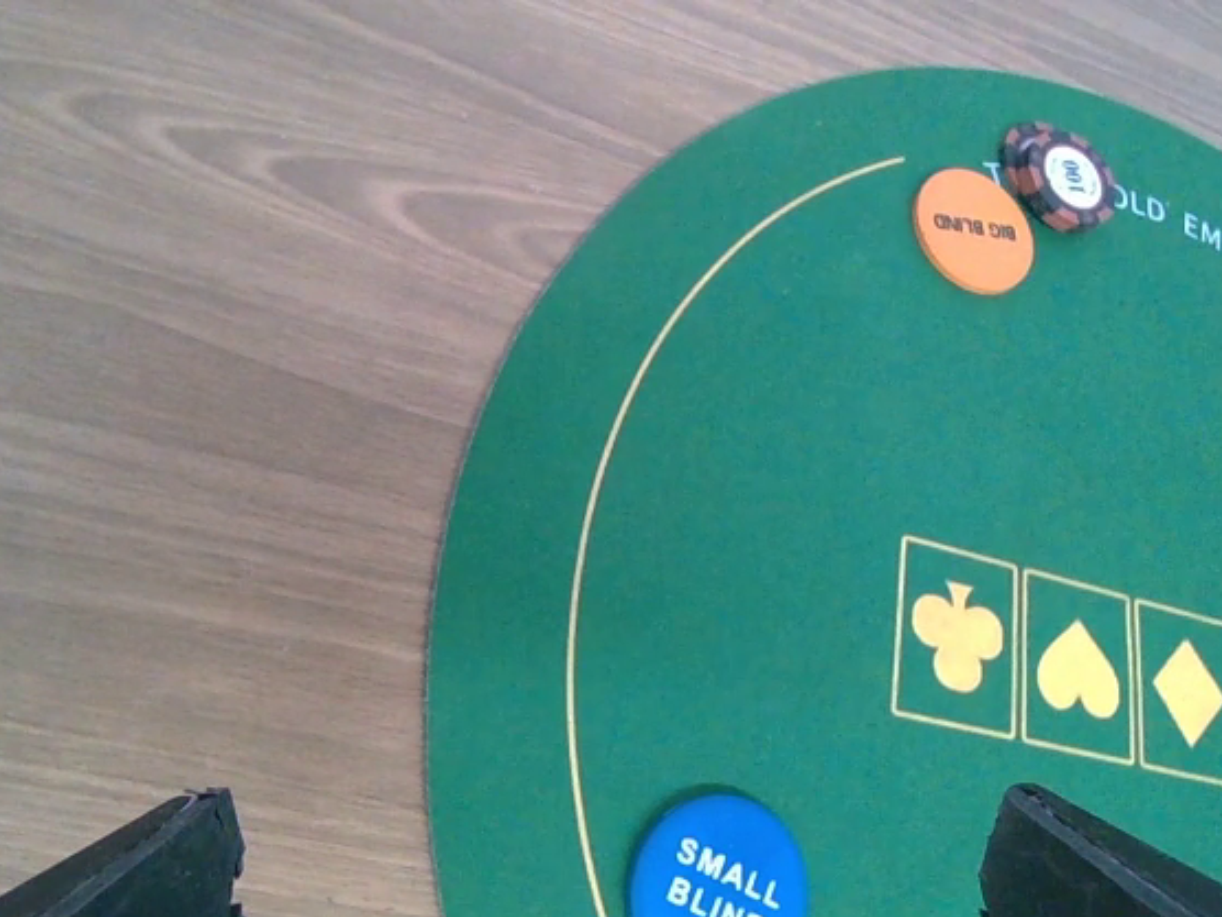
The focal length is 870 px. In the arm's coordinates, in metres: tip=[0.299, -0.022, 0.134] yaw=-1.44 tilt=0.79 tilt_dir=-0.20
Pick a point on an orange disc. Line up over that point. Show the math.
Orange disc: pixel (972, 229)
Where the gripper would land: (454, 824)
Error right in the picture ≈ 0.175 m
Error up in the picture ≈ 0.196 m
Picture right, in the arm's axes = (cos(yaw), sin(yaw)) = (cos(-1.44), sin(-1.44)) = (0.130, -0.991)
Picture up, in the arm's axes = (-sin(yaw), cos(yaw)) = (0.991, 0.130)
Move = error right × picture right + error up × picture up = 0.175 × (0.130, -0.991) + 0.196 × (0.991, 0.130) = (0.217, -0.148) m
Goal = tip + move = (0.299, -0.022) + (0.217, -0.148) = (0.516, -0.170) m
Length of the move = √(0.217² + (-0.148)²) = 0.263 m
Lined up already (within 0.02 m)? 0.263 ≥ 0.02, so no
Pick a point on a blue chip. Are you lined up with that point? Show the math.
Blue chip: pixel (719, 896)
Where the gripper would land: (454, 824)
Error right in the picture ≈ 0.066 m
Error up in the picture ≈ -0.019 m
Picture right, in the arm's axes = (cos(yaw), sin(yaw)) = (cos(-1.44), sin(-1.44)) = (0.130, -0.991)
Picture up, in the arm's axes = (-sin(yaw), cos(yaw)) = (0.991, 0.130)
Move = error right × picture right + error up × picture up = 0.066 × (0.130, -0.991) + (-0.019) × (0.991, 0.130) = (-0.010, -0.068) m
Goal = tip + move = (0.299, -0.022) + (-0.010, -0.068) = (0.289, -0.090) m
Length of the move = √((-0.010)² + (-0.068)²) = 0.069 m
Lined up (within 0.02 m)? 0.069 ≥ 0.02, so no
